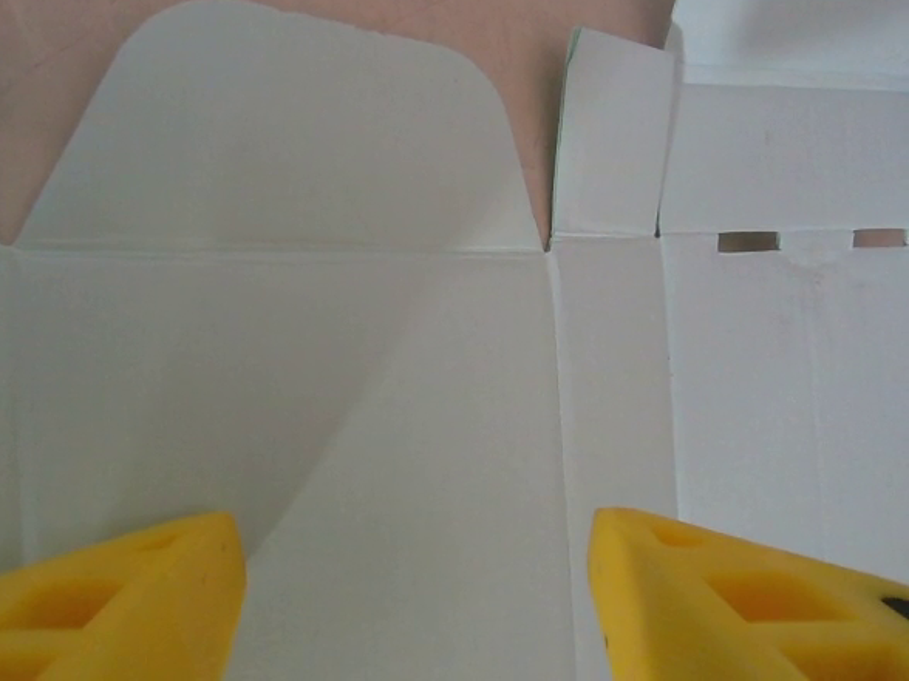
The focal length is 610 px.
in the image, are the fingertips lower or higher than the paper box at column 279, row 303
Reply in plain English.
The fingertips are lower in the image.

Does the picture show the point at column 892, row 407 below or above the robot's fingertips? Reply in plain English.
The point at column 892, row 407 appears above the robot's fingertips in the picture.

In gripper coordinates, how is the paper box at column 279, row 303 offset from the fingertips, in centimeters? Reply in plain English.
In the end effector's own frame, reaching the paper box at column 279, row 303 takes a move of 2.2 centimeters to the left, 2.9 centimeters up and 2.4 centimeters forward.

